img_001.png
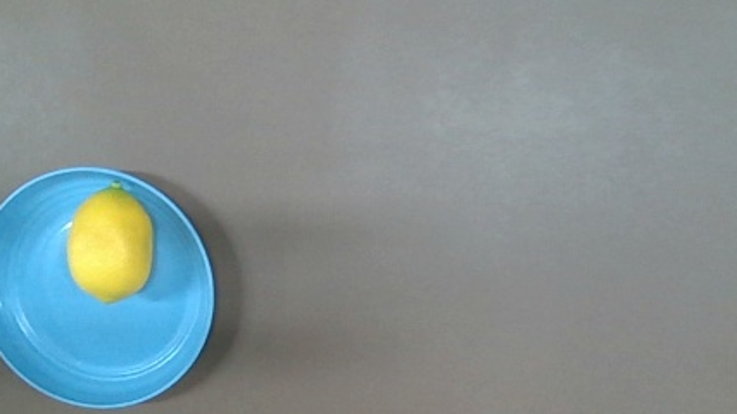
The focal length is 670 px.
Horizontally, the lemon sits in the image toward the left.
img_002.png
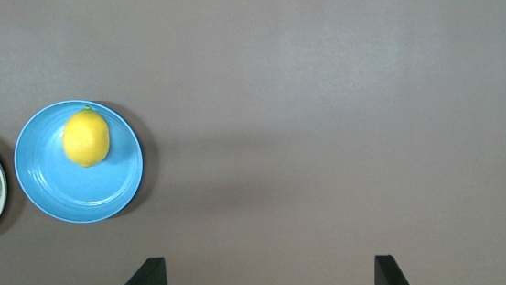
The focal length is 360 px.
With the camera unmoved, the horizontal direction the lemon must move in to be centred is right.
